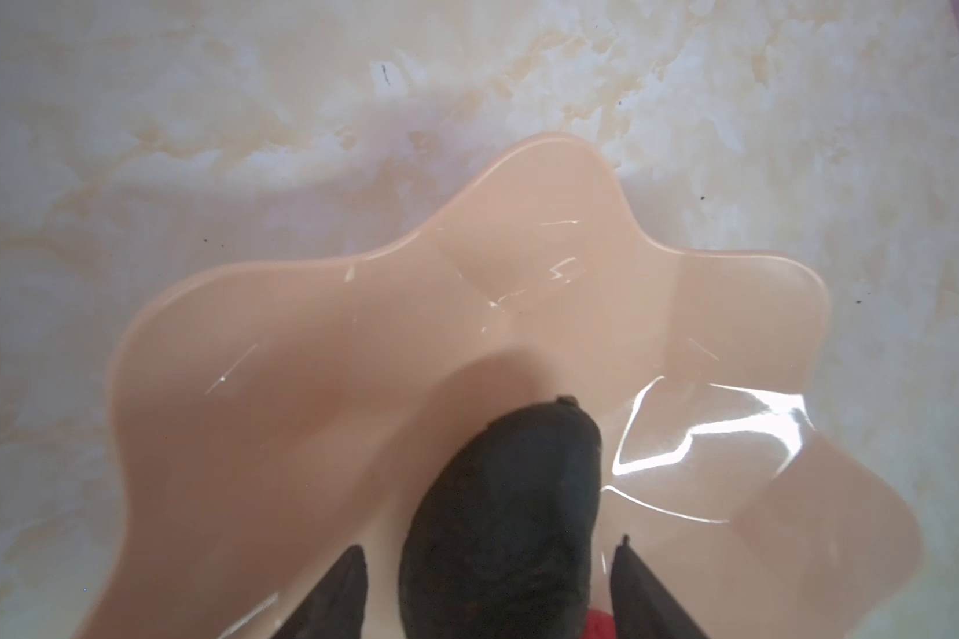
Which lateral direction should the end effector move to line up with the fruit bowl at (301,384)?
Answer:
left
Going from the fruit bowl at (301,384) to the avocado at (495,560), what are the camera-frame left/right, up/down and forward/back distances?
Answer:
right 5.1 centimeters, down 4.2 centimeters, back 0.2 centimeters
